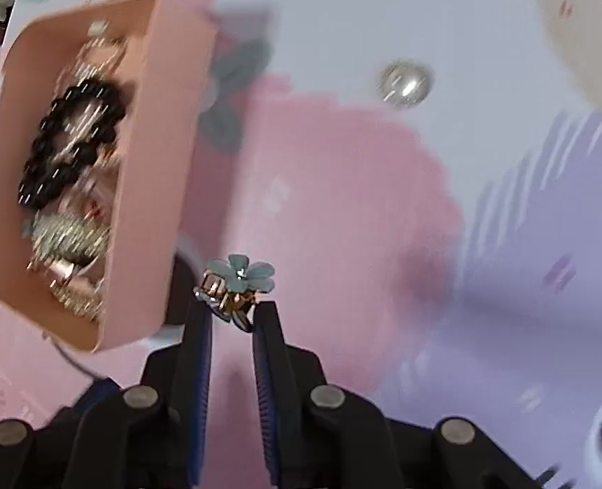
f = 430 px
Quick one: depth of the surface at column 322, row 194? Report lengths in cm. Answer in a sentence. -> The z-distance from the camera to the surface at column 322, row 194 is 18.9 cm.
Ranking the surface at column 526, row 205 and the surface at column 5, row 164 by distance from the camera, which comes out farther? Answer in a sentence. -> Looking at the surface at column 526, row 205 and the surface at column 5, row 164, the one further back is the surface at column 5, row 164.
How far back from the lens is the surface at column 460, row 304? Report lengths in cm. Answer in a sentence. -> The surface at column 460, row 304 is at a depth of 17.0 cm.
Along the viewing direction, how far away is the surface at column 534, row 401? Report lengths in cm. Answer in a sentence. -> The surface at column 534, row 401 is at a depth of 15.8 cm.
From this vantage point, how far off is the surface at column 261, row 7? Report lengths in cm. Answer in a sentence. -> The surface at column 261, row 7 sits 19.6 cm from the camera.
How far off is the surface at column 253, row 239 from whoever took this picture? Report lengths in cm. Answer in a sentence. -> The distance between the lens and the surface at column 253, row 239 is 20.1 cm.
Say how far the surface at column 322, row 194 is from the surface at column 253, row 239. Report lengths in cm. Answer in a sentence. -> Taking depth into account, the surface at column 322, row 194 and the surface at column 253, row 239 are 3.9 cm apart.
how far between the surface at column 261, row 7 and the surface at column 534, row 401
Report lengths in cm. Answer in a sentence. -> A string stretched from the surface at column 261, row 7 to the surface at column 534, row 401 would measure 22.8 cm.
